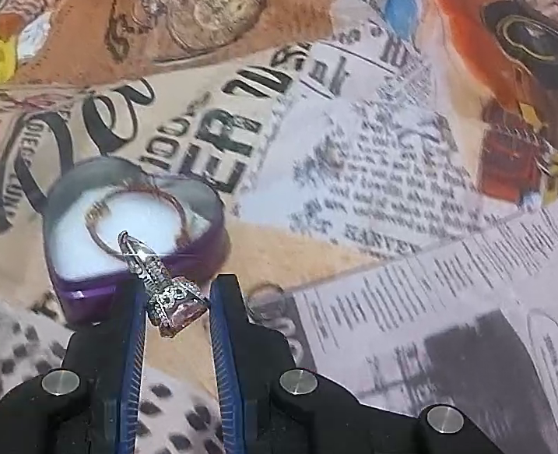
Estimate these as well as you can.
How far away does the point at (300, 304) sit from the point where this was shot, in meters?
0.255 meters.
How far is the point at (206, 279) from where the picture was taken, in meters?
0.259 meters.
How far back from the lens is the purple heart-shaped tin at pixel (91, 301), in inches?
8.5 inches.
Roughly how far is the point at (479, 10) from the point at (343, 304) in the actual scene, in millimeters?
524 millimeters.
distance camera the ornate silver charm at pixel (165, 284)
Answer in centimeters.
12.7 centimeters.
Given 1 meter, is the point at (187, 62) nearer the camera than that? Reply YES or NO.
YES.
